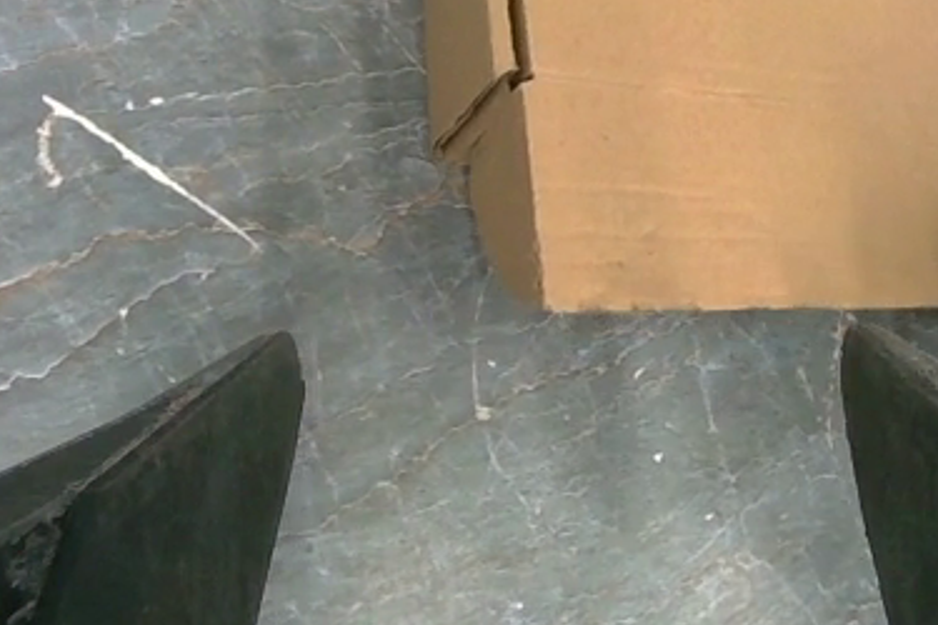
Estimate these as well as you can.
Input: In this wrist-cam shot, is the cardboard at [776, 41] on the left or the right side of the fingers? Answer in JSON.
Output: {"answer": "right"}
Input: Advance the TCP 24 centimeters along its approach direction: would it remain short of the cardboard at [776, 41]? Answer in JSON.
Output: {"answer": false}
